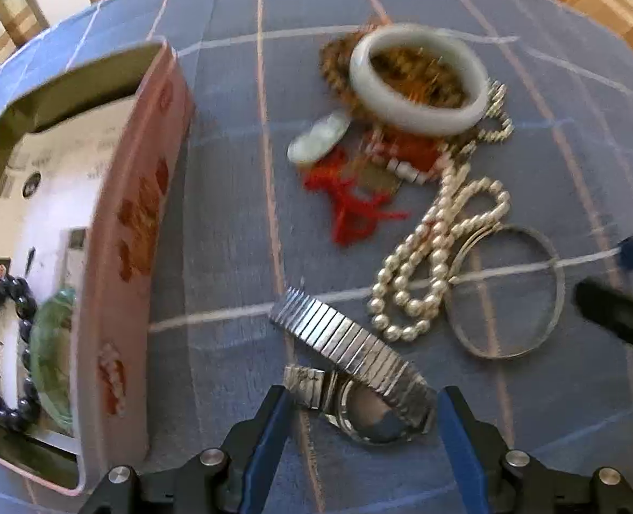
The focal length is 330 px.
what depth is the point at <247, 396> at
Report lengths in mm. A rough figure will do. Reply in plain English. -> 123 mm or so.
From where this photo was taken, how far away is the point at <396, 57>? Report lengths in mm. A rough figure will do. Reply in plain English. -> I'd say 152 mm.
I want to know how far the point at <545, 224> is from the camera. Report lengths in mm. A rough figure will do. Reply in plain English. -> About 148 mm.
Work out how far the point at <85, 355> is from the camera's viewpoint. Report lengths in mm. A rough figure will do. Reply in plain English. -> Its depth is about 87 mm.
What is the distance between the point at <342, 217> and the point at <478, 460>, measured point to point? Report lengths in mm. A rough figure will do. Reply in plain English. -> Looks like 106 mm.
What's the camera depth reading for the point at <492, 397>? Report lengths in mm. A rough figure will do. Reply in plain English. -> Maybe 122 mm.
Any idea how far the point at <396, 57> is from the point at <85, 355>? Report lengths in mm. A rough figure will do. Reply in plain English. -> Looks like 193 mm.
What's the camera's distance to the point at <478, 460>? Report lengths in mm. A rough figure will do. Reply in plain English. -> Looks like 64 mm.
